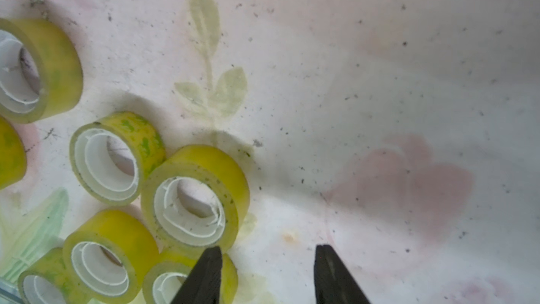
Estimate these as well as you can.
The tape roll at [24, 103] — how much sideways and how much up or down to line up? left by 4.7 inches and up by 1.5 inches
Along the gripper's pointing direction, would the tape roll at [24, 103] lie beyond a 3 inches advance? no
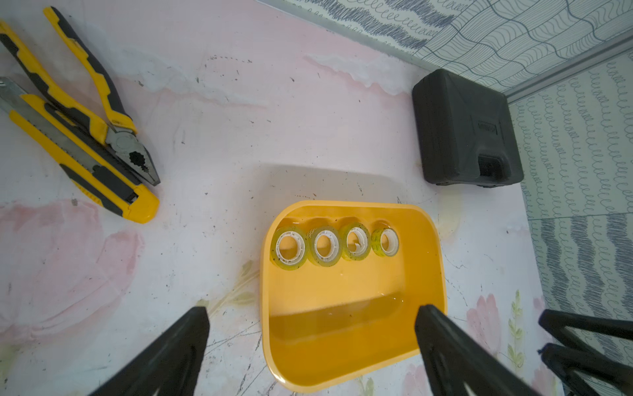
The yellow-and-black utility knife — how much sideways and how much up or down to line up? left by 7.6 inches and up by 1.1 inches
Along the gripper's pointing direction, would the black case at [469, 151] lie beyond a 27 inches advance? no
